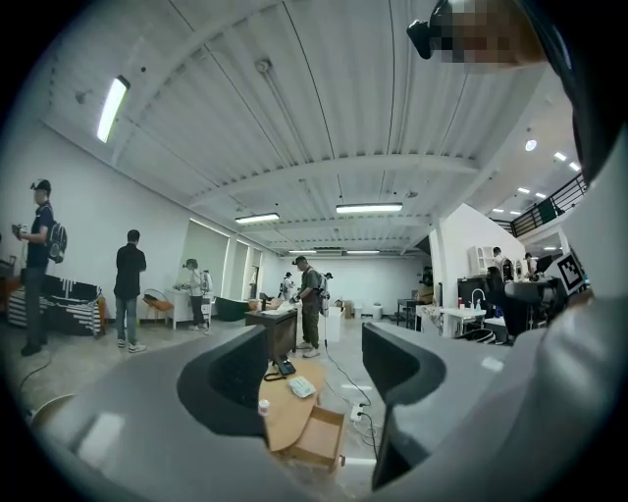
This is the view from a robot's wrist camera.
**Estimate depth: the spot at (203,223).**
roughly 3326 mm

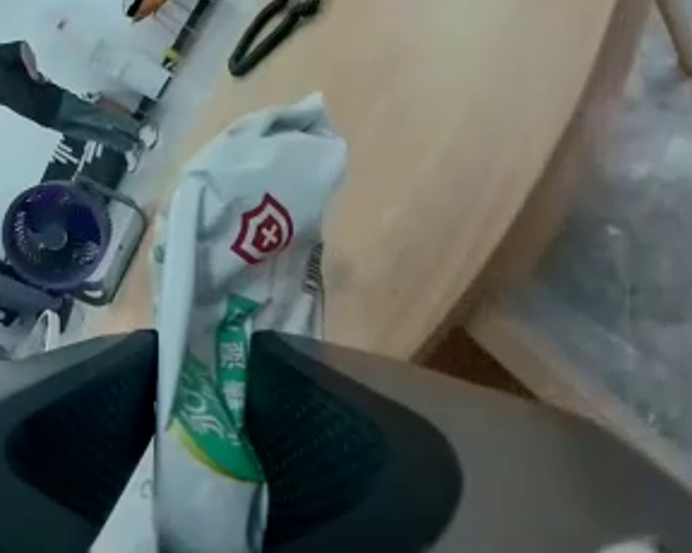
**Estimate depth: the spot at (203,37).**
roughly 2198 mm

